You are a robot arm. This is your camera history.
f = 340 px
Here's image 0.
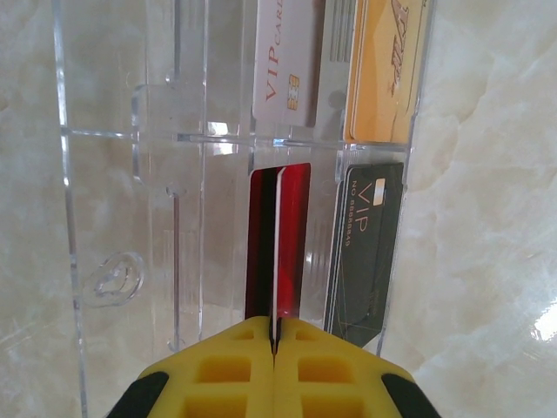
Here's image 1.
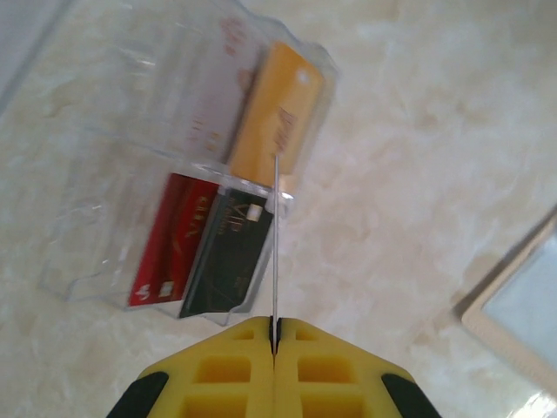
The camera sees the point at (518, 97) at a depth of 20.8 cm.
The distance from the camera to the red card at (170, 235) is 21.5 cm.
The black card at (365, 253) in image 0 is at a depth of 14.1 cm.
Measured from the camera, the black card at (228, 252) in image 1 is 22.9 cm away.
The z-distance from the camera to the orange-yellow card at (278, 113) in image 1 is 22.2 cm.
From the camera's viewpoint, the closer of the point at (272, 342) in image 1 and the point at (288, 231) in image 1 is the point at (272, 342) in image 1.
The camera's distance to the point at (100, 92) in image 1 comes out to 32.0 cm.
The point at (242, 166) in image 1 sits 21.6 cm from the camera.
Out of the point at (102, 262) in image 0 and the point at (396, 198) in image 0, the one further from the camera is the point at (102, 262) in image 0.
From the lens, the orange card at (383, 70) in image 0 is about 12.4 cm away.
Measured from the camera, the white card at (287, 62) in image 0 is 11.1 cm away.
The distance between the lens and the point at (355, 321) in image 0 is 14.6 cm.
